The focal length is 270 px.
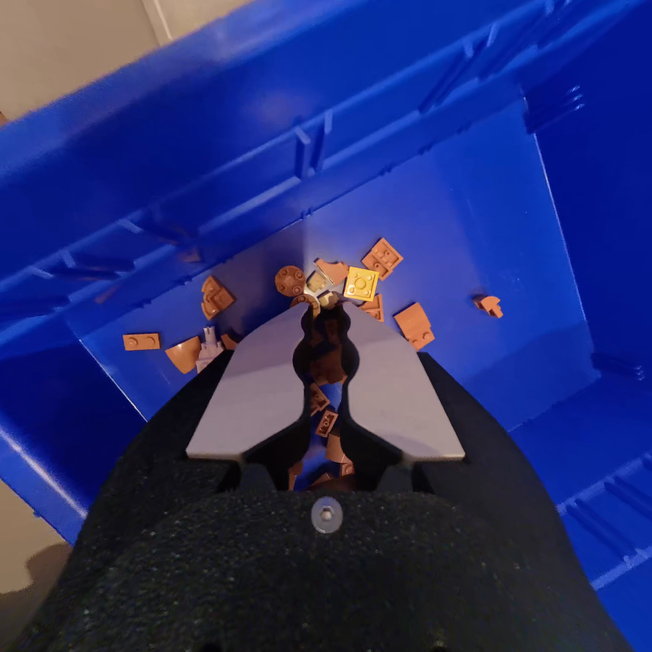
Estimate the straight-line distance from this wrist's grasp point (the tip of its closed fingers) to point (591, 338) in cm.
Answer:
18.0

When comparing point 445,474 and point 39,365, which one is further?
point 39,365

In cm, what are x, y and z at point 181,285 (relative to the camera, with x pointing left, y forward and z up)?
(7.3, 13.9, 2.1)

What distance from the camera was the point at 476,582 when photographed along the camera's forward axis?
0.042 metres

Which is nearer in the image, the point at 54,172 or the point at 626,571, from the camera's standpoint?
the point at 54,172

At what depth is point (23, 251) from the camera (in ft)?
0.183

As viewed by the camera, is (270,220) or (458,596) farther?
(270,220)

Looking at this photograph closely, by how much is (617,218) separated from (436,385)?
14.3 centimetres

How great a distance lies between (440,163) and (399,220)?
36mm

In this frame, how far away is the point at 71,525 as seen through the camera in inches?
4.13

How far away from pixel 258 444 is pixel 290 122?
0.075 metres

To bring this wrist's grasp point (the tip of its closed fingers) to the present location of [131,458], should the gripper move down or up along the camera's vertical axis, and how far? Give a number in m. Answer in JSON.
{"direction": "down", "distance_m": 0.039}

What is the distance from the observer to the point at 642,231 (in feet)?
0.427

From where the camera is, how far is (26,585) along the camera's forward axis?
162 mm

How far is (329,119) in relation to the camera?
66 millimetres

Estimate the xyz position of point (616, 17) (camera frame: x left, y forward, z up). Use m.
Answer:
(-0.107, 0.100, 0.113)

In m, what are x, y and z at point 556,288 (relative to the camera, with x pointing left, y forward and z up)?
(-0.143, 0.170, 0.023)

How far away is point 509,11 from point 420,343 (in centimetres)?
12.7

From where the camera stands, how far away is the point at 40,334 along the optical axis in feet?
0.330

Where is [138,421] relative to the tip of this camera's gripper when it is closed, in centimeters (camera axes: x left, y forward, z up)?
(10.1, 0.3, -6.1)

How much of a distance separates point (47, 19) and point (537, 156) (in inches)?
9.36

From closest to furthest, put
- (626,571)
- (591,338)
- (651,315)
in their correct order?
(626,571) < (651,315) < (591,338)

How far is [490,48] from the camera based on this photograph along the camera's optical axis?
7.6 cm

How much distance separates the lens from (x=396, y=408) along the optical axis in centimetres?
7.5

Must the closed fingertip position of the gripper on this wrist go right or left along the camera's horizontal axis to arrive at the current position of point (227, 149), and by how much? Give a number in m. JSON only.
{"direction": "left", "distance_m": 0.021}

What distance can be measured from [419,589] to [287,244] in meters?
0.135

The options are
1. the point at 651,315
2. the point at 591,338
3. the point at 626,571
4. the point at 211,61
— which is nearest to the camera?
the point at 211,61
